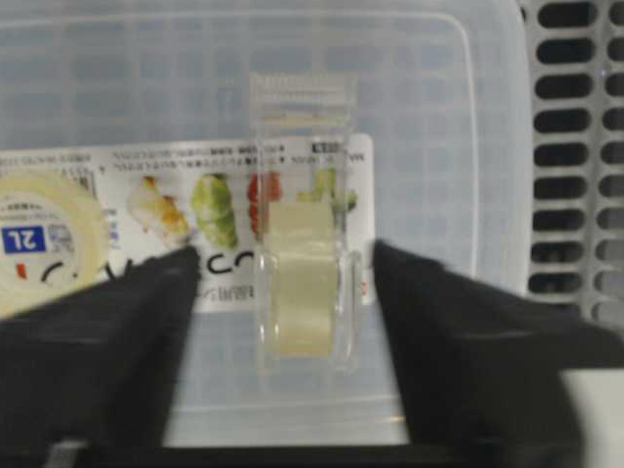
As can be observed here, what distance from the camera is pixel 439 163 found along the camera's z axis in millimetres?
211

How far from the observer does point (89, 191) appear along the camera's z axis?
189 millimetres

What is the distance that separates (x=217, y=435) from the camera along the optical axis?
0.735 ft

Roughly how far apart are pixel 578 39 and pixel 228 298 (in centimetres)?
16.3

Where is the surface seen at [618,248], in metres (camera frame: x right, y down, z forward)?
(0.121, 0.006, 0.248)

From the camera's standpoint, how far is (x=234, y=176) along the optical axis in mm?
195

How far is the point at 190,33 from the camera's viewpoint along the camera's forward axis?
0.192m

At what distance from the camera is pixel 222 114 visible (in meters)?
0.194

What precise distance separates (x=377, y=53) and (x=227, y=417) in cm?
13.5

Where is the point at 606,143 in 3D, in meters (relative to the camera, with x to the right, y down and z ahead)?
(0.115, -0.035, 0.244)

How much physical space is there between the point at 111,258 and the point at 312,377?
8.2 cm

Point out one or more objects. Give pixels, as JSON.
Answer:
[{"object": "clear container", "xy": [445, 126]}, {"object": "tape dispenser", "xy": [299, 284]}]

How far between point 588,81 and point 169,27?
0.515ft

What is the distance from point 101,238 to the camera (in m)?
0.192

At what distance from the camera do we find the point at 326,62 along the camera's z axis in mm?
197
